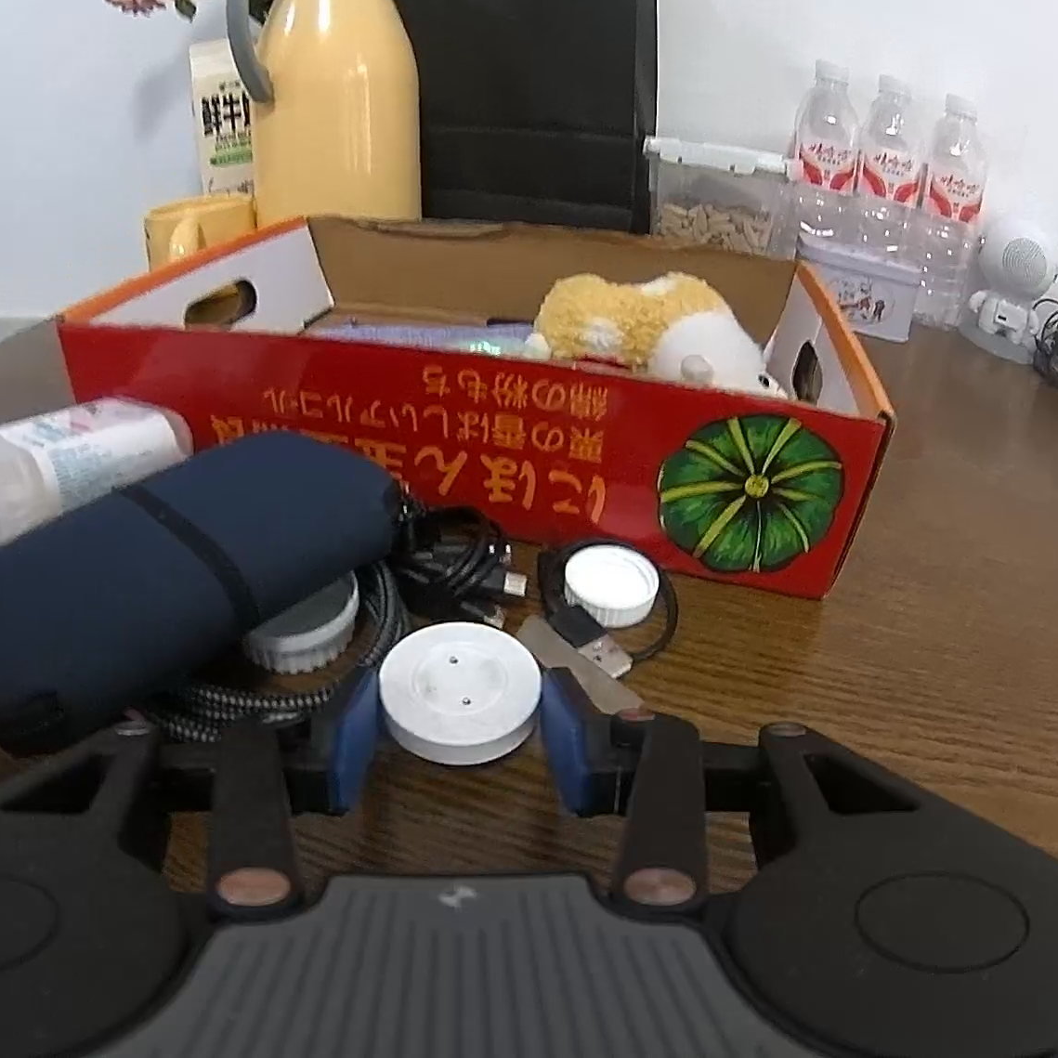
Given the yellow-and-white plush toy and the red cardboard box, the farther one from the lens is the yellow-and-white plush toy.
Given the white round disc at x=461, y=691 and the navy soft case, the farther one from the lens is the navy soft case.
The estimated width of the white round disc at x=461, y=691 is 3cm.
